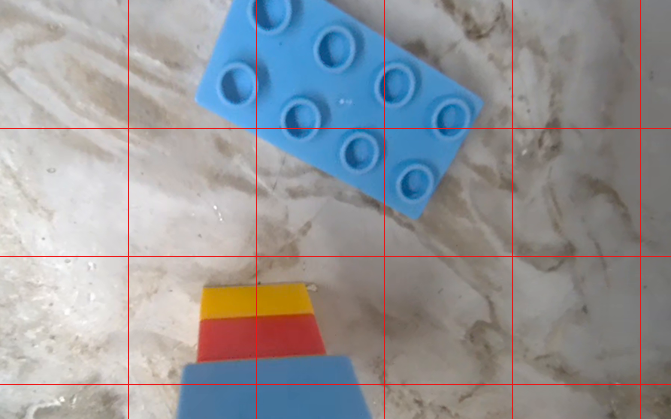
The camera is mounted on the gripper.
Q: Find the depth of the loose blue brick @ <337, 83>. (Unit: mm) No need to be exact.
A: 123
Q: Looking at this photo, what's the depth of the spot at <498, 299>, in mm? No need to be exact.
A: 172
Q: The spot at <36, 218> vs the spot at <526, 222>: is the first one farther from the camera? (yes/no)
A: No.
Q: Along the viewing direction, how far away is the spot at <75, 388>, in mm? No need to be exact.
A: 149
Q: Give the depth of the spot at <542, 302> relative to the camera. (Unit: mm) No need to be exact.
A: 176
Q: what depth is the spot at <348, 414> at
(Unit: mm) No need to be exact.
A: 78
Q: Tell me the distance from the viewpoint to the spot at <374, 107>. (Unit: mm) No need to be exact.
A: 126
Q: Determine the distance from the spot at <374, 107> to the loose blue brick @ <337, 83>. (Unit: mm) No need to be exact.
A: 10
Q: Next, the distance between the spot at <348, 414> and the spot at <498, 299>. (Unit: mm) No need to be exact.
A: 107
